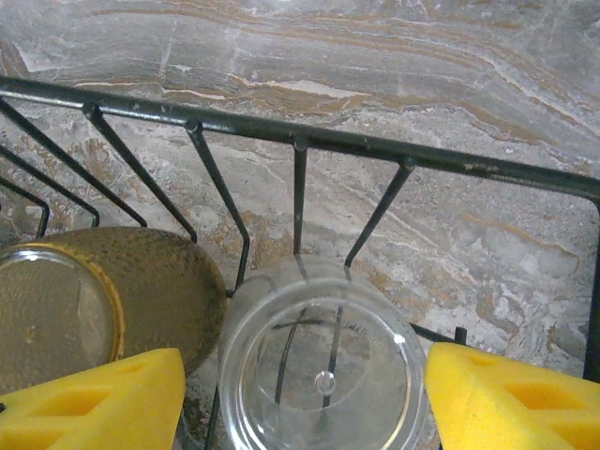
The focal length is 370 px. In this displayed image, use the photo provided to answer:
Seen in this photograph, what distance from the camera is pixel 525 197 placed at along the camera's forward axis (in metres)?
0.200

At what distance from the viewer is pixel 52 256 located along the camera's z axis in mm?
97

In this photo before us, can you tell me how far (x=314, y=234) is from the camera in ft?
0.656

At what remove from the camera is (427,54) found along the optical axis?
0.686 feet

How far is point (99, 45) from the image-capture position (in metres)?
0.212

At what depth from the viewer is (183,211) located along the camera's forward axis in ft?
0.664

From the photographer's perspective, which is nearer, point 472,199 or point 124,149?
point 124,149

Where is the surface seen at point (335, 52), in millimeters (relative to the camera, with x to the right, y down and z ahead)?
(20, -100, 210)

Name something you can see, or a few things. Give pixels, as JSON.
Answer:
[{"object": "clear glass", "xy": [319, 361]}]

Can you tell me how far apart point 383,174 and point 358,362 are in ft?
0.332

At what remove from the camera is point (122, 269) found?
109 millimetres

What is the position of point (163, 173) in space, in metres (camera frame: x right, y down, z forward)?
(-0.077, -0.029, 0.204)

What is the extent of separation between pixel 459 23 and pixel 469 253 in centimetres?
13.3

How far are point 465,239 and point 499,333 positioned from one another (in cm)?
5.3

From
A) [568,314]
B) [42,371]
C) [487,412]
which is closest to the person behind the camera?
[487,412]

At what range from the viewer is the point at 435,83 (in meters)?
0.207

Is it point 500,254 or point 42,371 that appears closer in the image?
point 42,371

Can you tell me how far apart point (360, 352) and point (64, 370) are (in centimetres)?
13.5
